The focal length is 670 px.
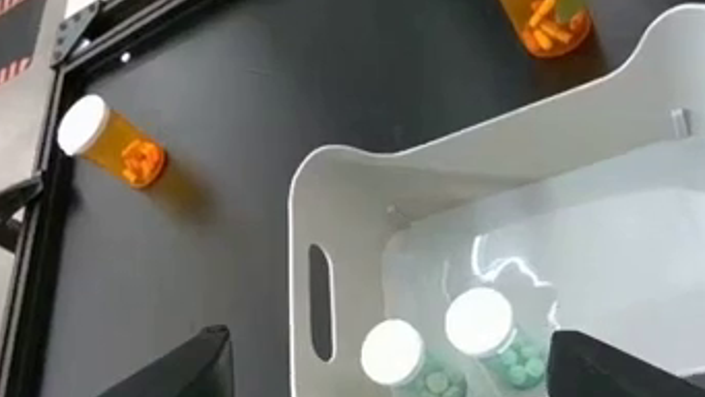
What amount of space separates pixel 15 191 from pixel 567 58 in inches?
17.40

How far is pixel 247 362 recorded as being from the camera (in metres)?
0.388

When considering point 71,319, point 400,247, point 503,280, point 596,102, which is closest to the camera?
point 596,102

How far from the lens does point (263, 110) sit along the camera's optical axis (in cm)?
48.4

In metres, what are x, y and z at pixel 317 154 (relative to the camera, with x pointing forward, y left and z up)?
(0.318, 0.017, 0.021)

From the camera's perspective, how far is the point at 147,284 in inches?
18.27

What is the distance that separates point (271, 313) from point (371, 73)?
169 mm

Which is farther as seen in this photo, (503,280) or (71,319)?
(71,319)

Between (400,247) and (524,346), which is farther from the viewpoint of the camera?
(400,247)

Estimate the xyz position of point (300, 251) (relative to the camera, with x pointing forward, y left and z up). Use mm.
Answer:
(303, 24, -24)

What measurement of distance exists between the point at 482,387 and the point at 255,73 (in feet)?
0.988

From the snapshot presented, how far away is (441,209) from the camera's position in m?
0.360

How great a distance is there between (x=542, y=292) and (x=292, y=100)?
0.235 meters

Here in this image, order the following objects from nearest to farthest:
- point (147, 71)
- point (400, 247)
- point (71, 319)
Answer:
point (400, 247) → point (71, 319) → point (147, 71)

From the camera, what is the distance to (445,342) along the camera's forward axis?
1.073 feet

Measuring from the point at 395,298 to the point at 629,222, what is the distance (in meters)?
0.120

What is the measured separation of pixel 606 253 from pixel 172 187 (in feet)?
1.042

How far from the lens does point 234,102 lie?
50.6 cm

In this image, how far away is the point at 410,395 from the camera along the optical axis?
31.0 cm

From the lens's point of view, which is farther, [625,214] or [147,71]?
[147,71]

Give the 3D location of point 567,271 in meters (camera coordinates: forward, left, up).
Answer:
(0.313, -0.100, -0.035)

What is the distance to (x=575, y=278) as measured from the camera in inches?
12.23

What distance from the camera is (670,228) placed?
0.981 feet
